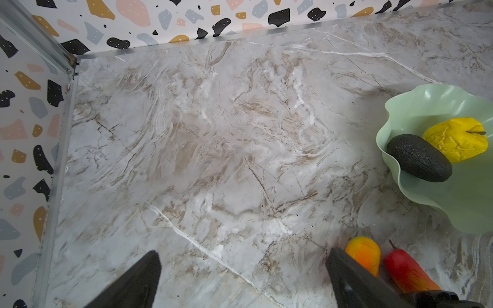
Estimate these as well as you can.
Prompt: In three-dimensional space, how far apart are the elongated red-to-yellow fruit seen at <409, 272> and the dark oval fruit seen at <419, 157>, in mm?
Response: ~159 millimetres

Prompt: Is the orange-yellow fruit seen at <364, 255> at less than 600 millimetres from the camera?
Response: yep

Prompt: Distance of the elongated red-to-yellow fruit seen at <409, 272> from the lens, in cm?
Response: ~23.3 centimetres

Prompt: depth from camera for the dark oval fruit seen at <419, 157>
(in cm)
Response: ~27.2 centimetres

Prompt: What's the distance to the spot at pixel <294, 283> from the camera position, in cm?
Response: ~25.7 centimetres

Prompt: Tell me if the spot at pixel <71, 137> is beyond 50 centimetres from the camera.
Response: nope

